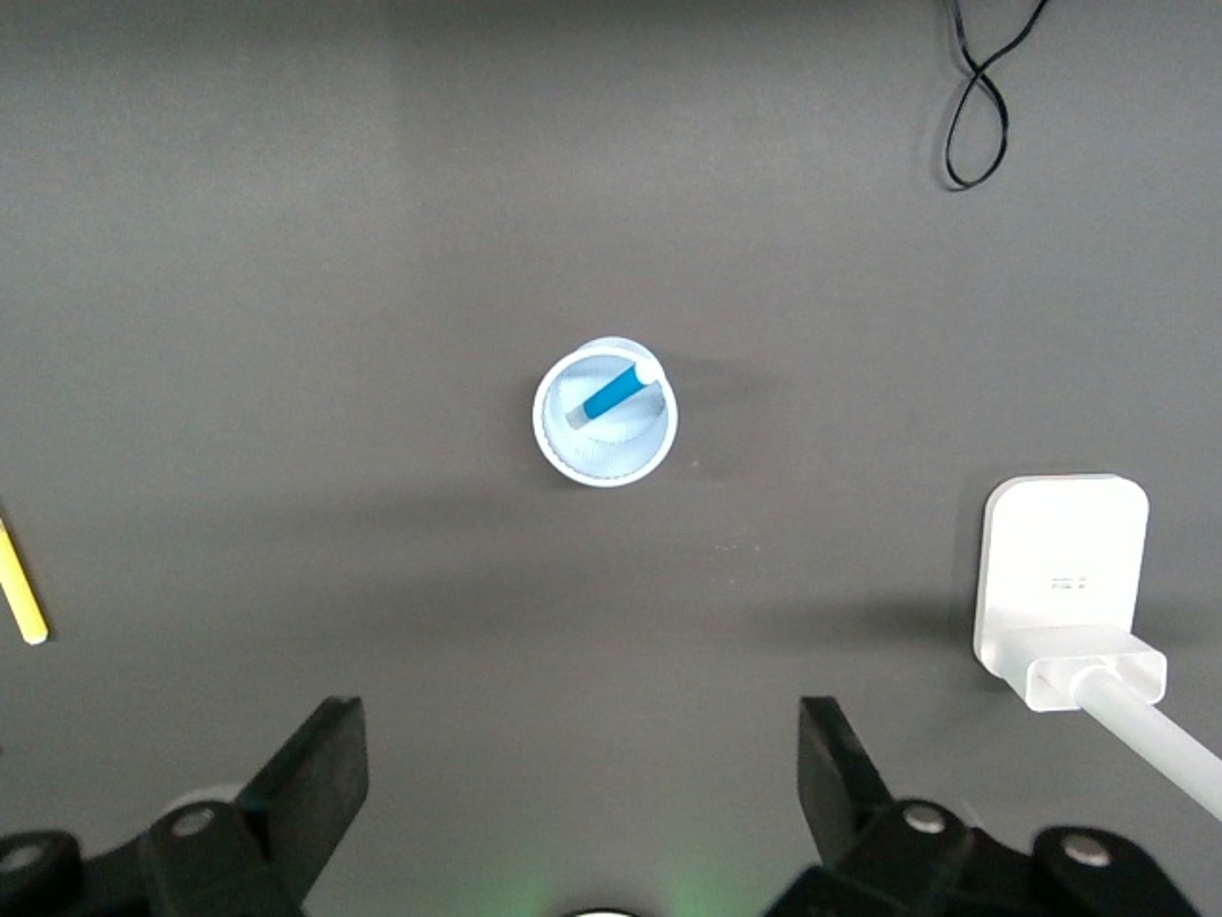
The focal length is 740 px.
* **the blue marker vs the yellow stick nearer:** The blue marker
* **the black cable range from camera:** 50 cm
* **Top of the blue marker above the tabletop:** 10 cm
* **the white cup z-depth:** 54 cm
